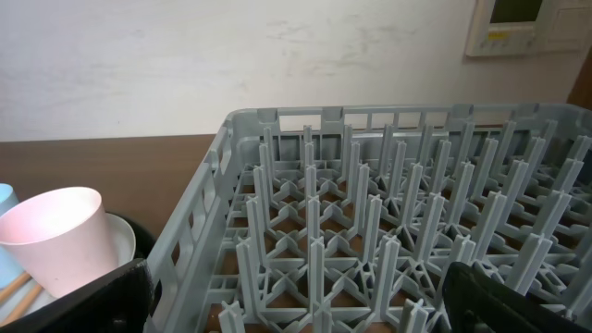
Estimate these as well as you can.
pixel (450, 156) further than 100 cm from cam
No.
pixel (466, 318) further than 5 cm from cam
Yes.
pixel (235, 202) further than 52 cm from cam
No.
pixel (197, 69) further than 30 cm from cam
Yes.
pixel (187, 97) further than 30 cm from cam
Yes.
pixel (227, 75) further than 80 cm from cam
No.
